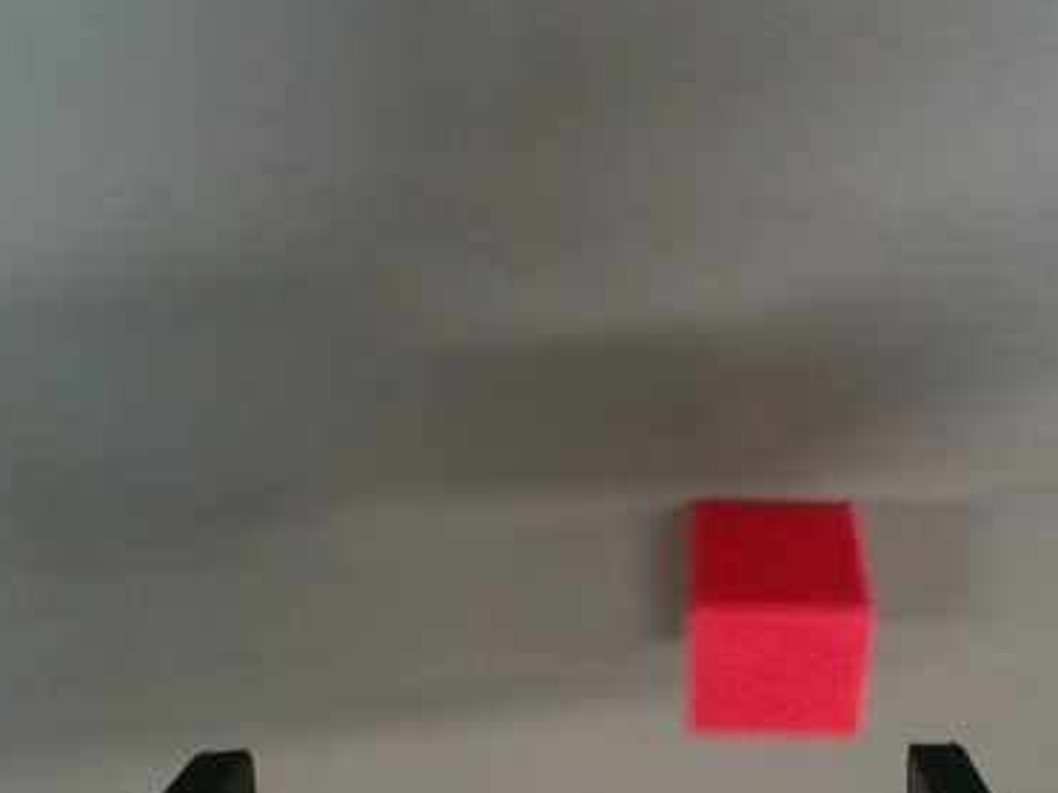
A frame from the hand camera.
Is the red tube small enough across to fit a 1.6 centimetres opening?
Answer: Not in the image.
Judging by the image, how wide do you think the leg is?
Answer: Not in the image.
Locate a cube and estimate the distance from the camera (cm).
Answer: (x=777, y=614), 21.1 centimetres
